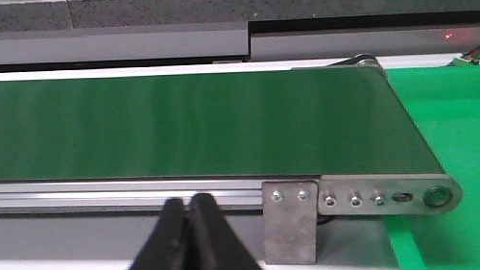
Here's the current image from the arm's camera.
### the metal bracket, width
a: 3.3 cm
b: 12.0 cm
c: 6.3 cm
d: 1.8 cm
a: 3.3 cm

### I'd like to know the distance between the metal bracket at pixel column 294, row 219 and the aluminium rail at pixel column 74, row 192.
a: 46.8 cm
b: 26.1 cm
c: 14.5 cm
c: 14.5 cm

